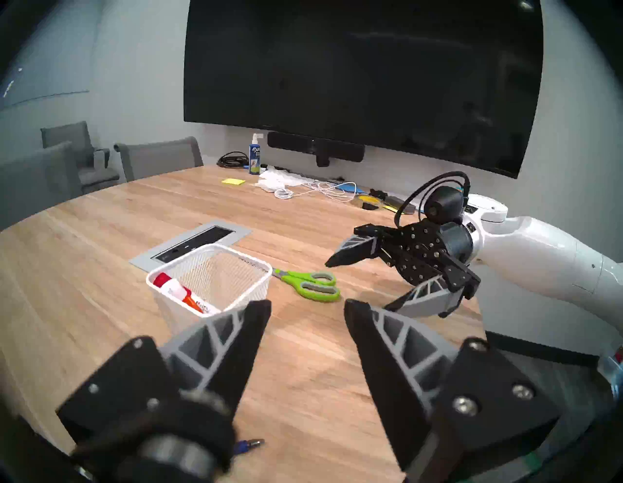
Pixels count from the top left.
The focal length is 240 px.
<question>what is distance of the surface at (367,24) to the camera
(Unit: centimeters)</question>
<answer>79.8</answer>
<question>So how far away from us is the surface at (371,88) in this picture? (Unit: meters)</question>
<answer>0.895</answer>
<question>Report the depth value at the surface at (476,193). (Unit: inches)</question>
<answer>39.5</answer>
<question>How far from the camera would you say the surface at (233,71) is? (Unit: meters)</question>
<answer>1.050</answer>
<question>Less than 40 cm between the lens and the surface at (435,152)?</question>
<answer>No.</answer>
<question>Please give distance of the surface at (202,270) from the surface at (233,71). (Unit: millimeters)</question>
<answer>1179</answer>
